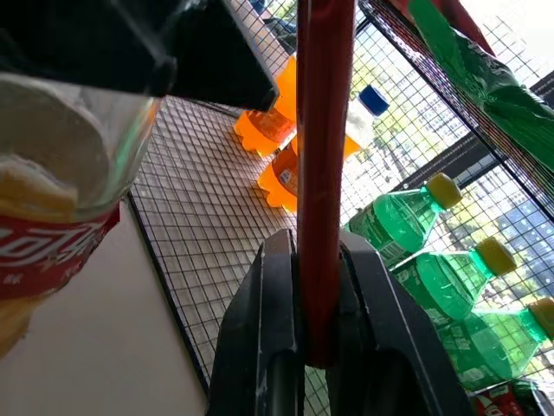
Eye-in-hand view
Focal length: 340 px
Query: Estimate the camera's range to pixel (448, 266).
1. 27.9 centimetres 2. 57.6 centimetres
Result: 1
Query: Estimate depth: pixel (215, 270).
1. 103.8 centimetres 2. 52.7 centimetres 3. 26.8 centimetres 4. 13.6 centimetres
Result: 3
Query: Out of pixel (131, 217) and pixel (254, 237), which is closer in?
1. pixel (254, 237) 2. pixel (131, 217)
Result: 2
Query: Is pixel (145, 315) further back in the scene than pixel (205, 220)?
1. No 2. Yes
Result: 1
Query: How much distance separates the camera from pixel (419, 276)?
1. 28.1 centimetres 2. 18.2 centimetres 3. 43.5 centimetres 4. 11.8 centimetres
Result: 1
Query: How far is pixel (448, 266) located from pixel (215, 270)?
1. 19.0 centimetres 2. 38.8 centimetres
Result: 1
